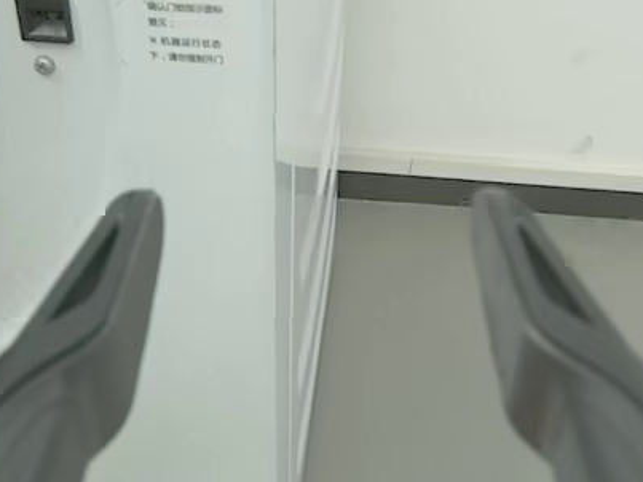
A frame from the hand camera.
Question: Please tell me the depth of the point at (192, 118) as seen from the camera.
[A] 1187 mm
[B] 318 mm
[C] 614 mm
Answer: [B]

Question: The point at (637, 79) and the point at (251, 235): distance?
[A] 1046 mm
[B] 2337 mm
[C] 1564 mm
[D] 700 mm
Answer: [D]

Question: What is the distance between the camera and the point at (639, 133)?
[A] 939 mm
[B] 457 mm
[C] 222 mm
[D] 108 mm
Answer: [A]

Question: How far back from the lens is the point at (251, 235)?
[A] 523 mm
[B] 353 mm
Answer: [B]

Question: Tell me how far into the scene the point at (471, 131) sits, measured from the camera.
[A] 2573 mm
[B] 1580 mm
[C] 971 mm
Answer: [C]

